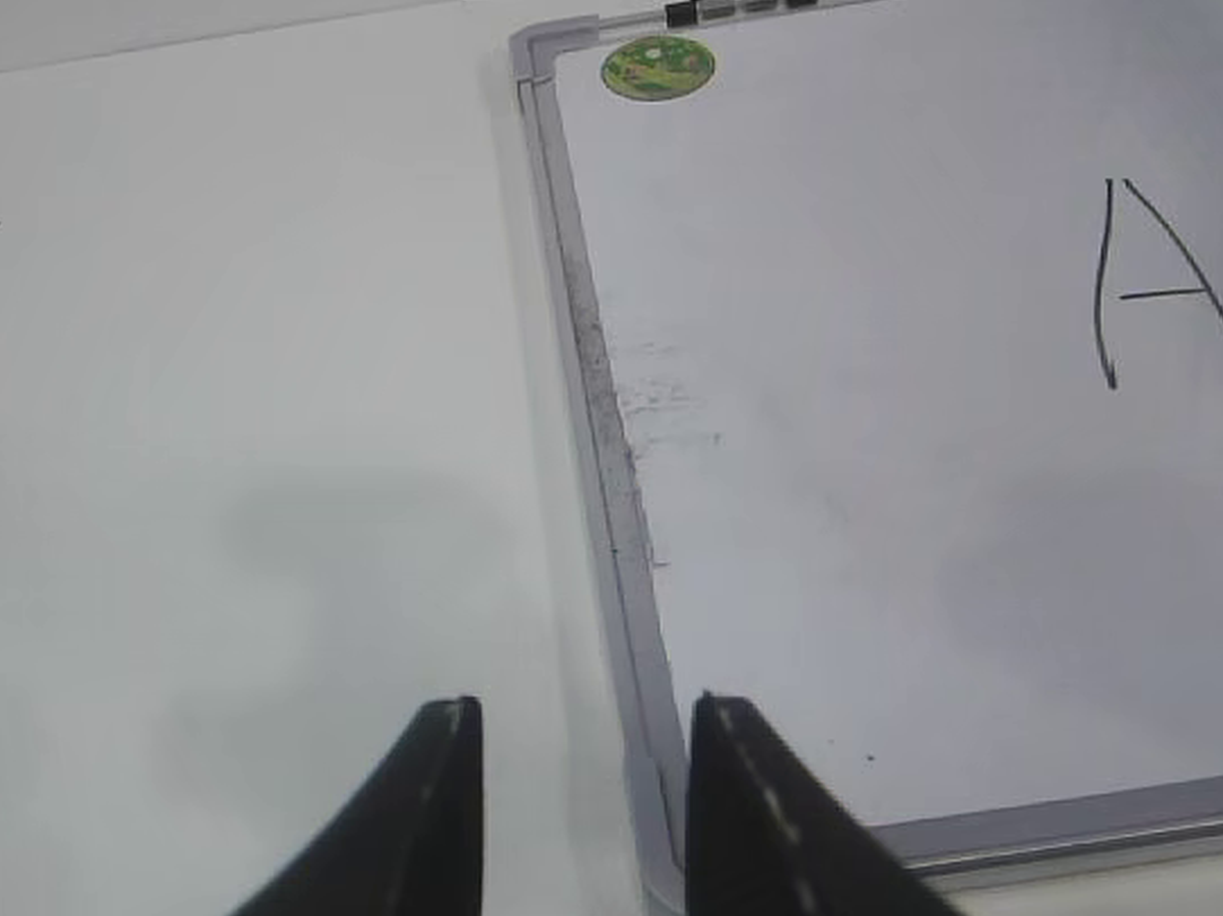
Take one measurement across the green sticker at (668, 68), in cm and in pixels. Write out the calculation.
Actual span ≈ 5.5 cm
Endpoints: (602, 68), (713, 68)
Apparent span = 713 - 602 = 111 px
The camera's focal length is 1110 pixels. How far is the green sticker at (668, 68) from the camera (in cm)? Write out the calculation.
Distance from the camera = focal length * actual span / apparent span = 1110 * 5.5 / 111 = 55.0 cm
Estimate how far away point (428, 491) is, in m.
0.405
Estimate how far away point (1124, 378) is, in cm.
39.9
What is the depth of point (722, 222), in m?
0.477
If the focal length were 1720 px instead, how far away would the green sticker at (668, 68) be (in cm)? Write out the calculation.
Distance from the camera = focal length * actual span / apparent span = 1720 * 5.5 / 111 = 85.2 cm
